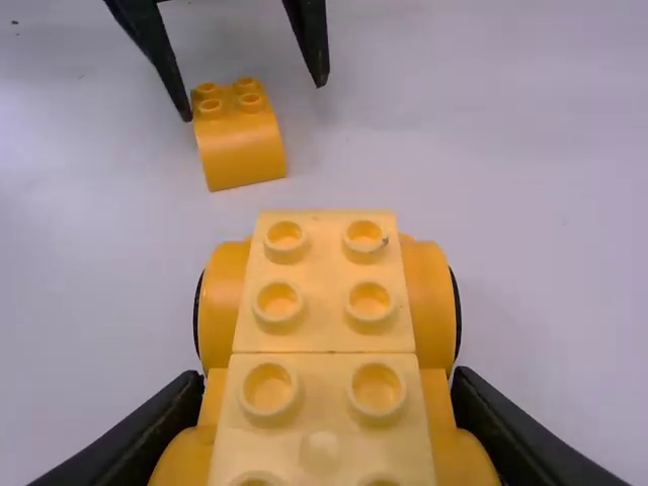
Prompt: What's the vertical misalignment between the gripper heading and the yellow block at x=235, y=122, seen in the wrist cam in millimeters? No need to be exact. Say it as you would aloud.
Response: Up forty-nine millimetres

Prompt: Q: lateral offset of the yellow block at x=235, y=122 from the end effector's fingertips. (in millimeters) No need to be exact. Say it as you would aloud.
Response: Left thirty-six millimetres

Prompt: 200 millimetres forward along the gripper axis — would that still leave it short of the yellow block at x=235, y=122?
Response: No

